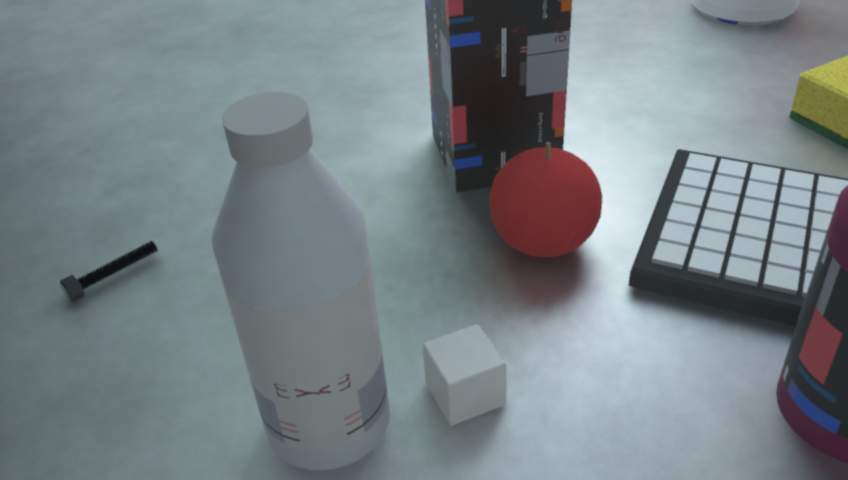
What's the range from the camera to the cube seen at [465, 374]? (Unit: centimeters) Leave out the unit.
36.3
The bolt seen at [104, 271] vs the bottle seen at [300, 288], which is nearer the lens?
bottle
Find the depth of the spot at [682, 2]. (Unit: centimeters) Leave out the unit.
73.6
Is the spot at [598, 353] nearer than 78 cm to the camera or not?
Yep
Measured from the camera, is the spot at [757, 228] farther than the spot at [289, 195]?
Yep
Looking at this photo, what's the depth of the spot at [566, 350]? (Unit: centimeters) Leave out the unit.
41.0
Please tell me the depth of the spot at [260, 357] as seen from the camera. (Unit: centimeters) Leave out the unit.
32.2
